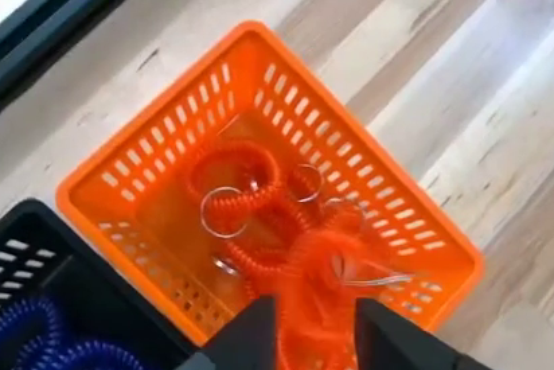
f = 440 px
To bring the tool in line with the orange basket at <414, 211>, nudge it right.
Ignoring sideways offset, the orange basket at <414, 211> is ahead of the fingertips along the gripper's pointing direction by 0.096 m.
